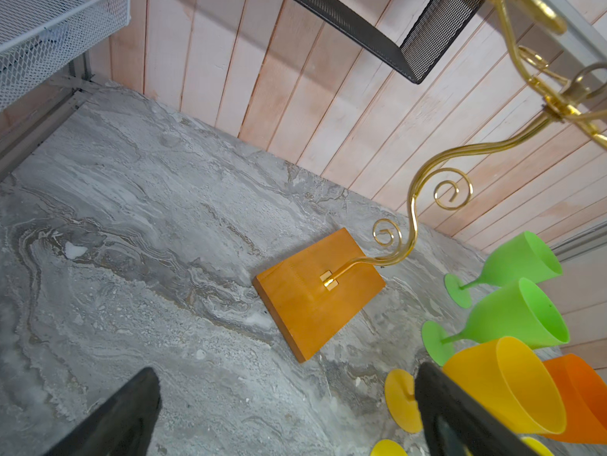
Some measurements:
Distance of the yellow disc seen at (399, 384) from the gripper fingertips, in cm?
Answer:
The gap is 35.8 cm.
